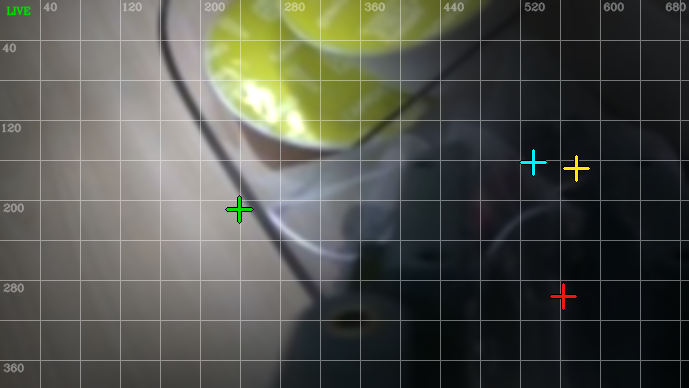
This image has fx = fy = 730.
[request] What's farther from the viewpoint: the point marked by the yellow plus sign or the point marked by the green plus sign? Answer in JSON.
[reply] {"value": "point marked by the green plus sign"}
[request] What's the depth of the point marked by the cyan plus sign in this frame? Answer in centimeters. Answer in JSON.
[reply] {"value_cm": 10.9}
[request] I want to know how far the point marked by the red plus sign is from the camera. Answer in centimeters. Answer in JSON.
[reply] {"value_cm": 9.1}
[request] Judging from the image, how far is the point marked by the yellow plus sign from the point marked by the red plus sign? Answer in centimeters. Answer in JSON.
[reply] {"value_cm": 2.1}
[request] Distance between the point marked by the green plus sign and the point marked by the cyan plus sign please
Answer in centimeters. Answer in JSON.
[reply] {"value_cm": 17.2}
